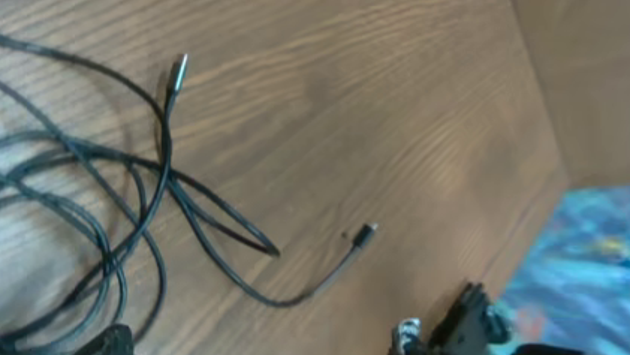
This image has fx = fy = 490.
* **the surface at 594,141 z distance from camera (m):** 0.871
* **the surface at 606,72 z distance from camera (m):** 0.813
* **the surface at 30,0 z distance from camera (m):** 0.311
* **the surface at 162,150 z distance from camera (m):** 0.361
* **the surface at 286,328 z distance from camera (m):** 0.429
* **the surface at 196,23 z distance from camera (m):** 0.402
